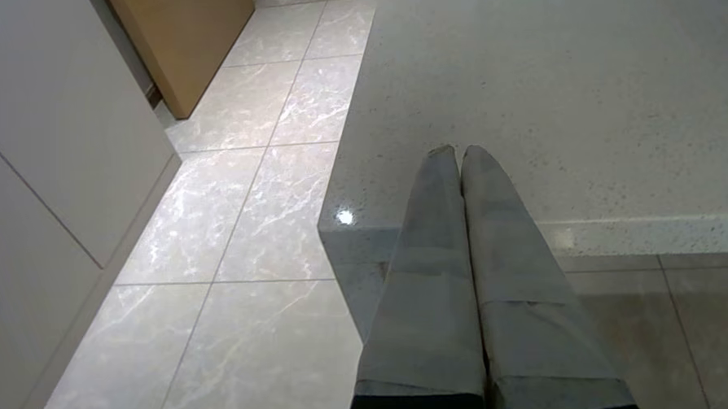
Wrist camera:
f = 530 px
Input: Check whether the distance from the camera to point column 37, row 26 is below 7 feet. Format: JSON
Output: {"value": true}
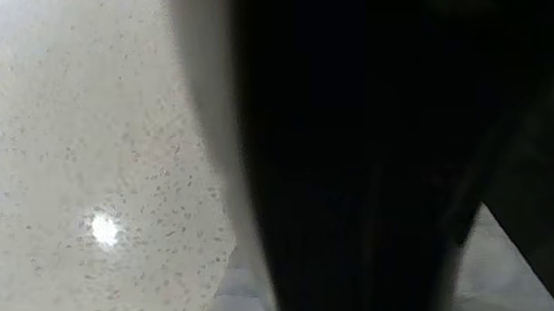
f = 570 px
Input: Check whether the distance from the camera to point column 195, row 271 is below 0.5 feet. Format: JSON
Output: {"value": false}
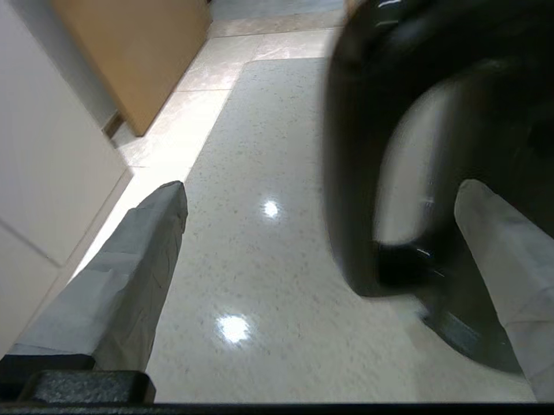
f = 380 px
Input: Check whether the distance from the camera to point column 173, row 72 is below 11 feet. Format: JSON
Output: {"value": true}
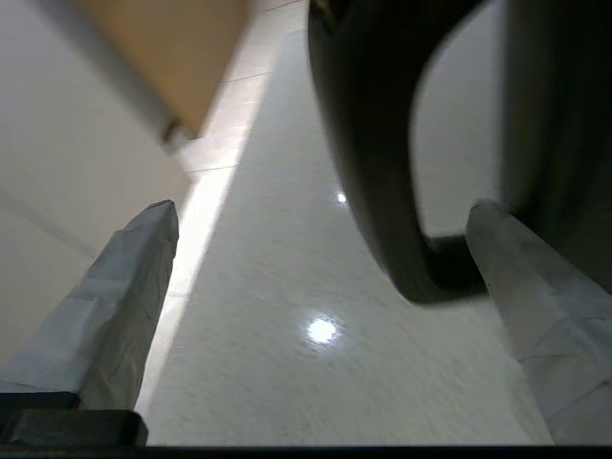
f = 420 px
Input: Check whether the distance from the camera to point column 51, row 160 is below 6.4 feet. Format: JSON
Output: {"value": true}
